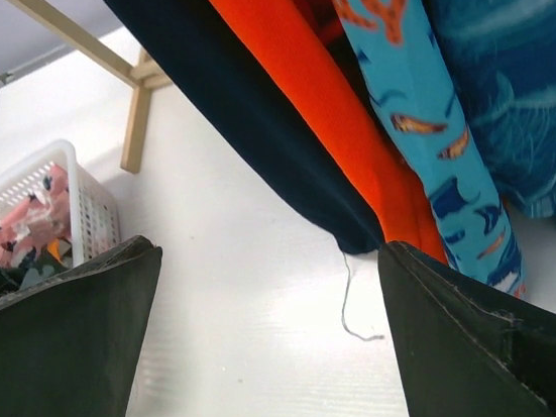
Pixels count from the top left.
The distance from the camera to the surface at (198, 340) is 18.5 in.
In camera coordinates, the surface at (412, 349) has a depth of 4.6 in.
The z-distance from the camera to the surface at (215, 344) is 18.1 in.
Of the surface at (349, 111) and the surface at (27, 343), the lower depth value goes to the surface at (27, 343).
